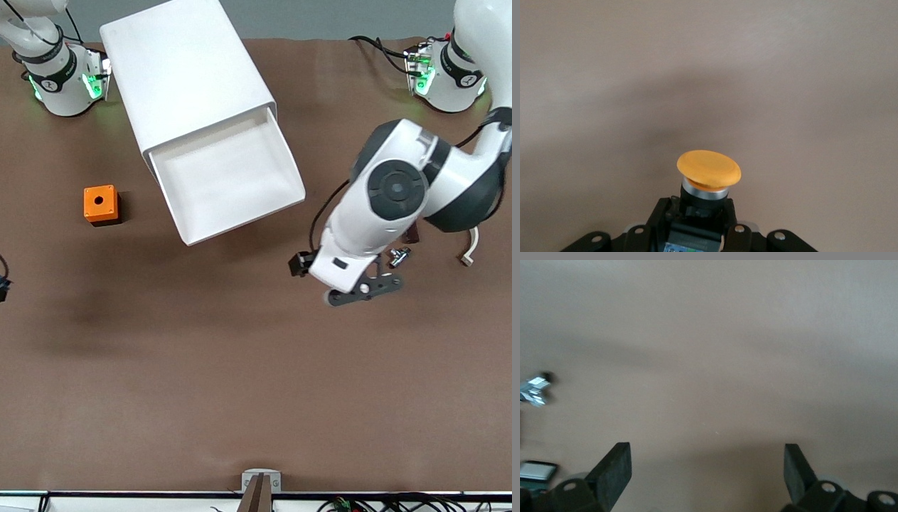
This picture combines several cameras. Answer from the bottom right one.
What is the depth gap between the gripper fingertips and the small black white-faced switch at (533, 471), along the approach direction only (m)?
I'd say 0.189m.
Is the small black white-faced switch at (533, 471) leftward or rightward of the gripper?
Going by the photo, left.
